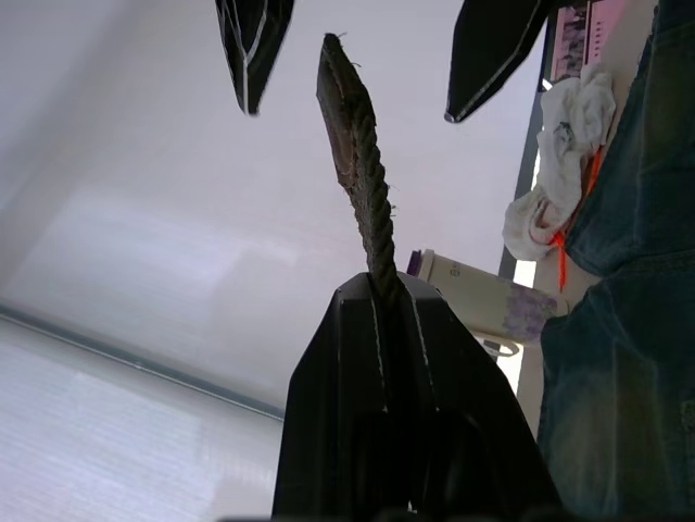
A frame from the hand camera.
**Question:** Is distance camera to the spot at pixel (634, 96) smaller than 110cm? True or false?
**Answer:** True

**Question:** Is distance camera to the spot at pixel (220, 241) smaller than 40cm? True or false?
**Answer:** False

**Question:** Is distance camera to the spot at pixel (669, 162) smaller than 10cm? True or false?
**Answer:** False

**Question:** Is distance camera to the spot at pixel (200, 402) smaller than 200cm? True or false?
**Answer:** True

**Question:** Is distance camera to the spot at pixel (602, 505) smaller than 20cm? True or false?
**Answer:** False

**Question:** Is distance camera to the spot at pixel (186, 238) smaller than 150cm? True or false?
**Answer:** True

